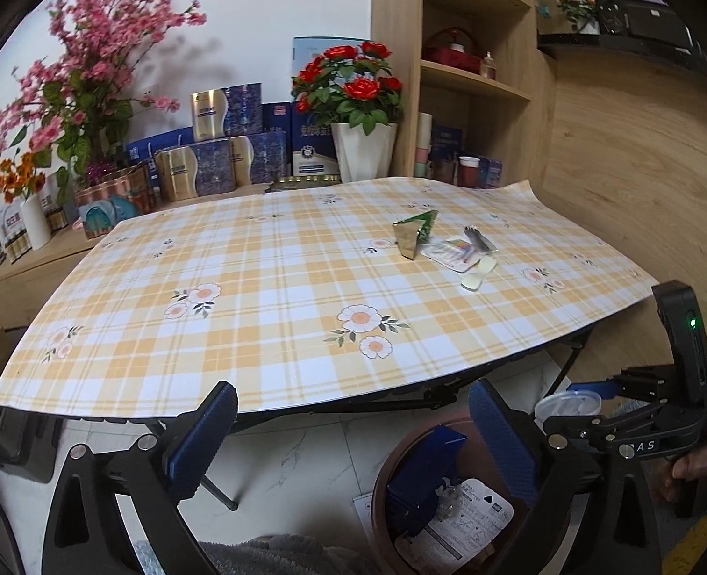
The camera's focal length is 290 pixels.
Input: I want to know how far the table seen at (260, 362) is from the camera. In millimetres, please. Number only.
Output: 211
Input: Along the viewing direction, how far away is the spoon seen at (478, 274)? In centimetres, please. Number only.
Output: 33.3
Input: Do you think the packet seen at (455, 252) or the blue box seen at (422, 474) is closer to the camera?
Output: blue box
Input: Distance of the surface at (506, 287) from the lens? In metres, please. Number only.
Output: 0.318
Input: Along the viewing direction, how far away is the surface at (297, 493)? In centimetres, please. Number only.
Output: 50.7
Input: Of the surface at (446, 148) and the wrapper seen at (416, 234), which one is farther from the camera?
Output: surface at (446, 148)
